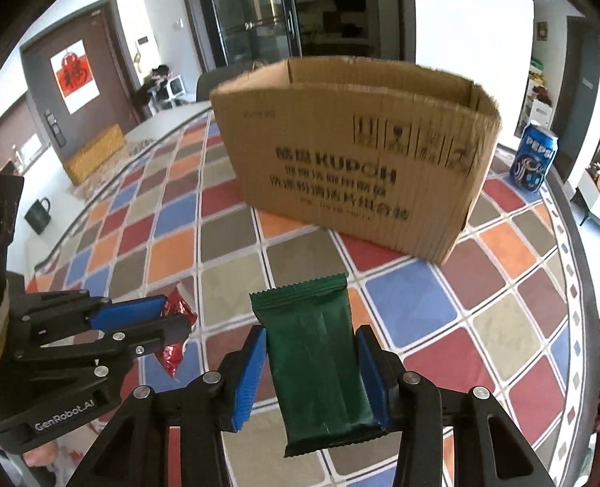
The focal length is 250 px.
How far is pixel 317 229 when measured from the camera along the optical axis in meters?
0.256

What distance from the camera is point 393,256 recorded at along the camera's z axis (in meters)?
0.221

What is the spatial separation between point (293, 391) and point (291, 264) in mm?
143

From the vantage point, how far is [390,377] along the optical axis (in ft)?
0.227

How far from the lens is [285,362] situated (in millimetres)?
102

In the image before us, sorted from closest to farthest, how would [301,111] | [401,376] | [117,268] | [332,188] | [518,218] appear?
1. [401,376]
2. [301,111]
3. [332,188]
4. [518,218]
5. [117,268]

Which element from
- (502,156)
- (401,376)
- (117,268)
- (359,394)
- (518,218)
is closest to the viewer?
(401,376)

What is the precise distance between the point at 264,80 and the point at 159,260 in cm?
24.3

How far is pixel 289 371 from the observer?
0.101 m

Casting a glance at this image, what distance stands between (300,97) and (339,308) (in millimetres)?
138

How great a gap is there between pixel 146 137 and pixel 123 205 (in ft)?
1.439

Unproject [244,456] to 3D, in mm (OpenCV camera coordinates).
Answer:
(-43, 153, 126)

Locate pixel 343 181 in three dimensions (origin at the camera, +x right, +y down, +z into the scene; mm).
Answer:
(34, -50, 190)

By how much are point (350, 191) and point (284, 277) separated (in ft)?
0.317

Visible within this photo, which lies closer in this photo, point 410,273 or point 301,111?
point 301,111

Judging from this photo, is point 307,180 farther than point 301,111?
Yes

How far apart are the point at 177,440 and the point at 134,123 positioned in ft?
8.337

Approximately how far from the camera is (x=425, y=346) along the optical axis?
0.163m

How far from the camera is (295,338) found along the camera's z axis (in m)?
0.108

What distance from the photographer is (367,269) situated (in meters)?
0.217

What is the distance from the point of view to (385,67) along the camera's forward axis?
0.683 feet

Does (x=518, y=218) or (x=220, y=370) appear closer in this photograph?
(x=220, y=370)

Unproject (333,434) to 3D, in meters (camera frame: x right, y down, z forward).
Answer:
(0.014, 0.086, 0.086)
